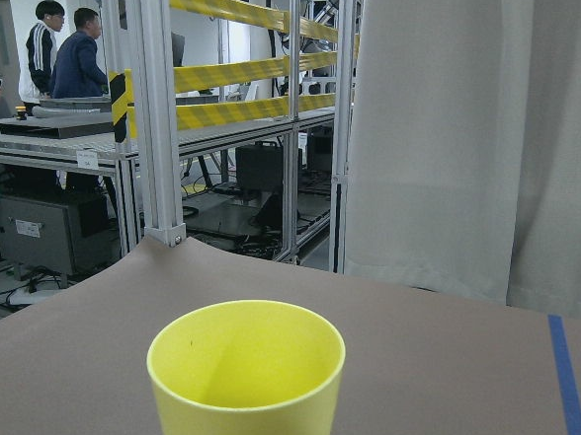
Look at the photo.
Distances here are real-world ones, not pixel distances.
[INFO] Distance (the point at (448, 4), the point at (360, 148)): 308 millimeters
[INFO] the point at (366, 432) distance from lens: 274 millimeters
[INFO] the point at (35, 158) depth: 1417 millimeters
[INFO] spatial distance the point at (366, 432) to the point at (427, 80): 766 millimeters
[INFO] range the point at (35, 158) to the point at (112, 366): 1289 millimeters
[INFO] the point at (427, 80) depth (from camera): 891 millimeters
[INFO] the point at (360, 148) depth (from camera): 960 millimeters
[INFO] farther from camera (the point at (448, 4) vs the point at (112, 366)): the point at (448, 4)
